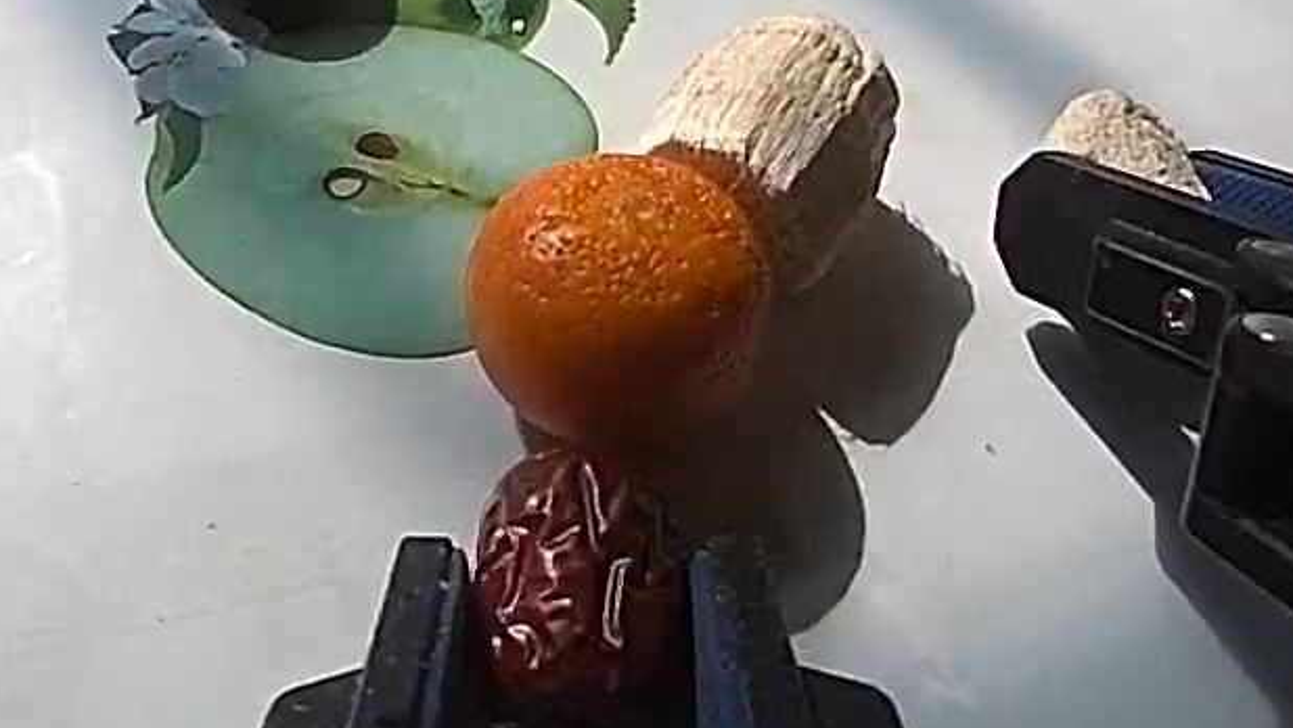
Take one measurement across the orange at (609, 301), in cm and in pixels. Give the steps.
True size ~ 3.1 cm
Endpoints: (467, 301), (768, 301)
Apparent size = 768 - 467 = 301 px
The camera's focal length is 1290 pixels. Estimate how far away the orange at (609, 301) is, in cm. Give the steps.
Depth = focal length * true size / apparent size = 1290 * 3.1 / 301 = 13.3 cm
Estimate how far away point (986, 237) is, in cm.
17.1
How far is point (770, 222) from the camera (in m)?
0.140
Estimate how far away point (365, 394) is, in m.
0.141
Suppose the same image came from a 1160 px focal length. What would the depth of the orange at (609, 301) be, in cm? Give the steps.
Depth = focal length * true size / apparent size = 1160 * 3.1 / 301 = 11.9 cm
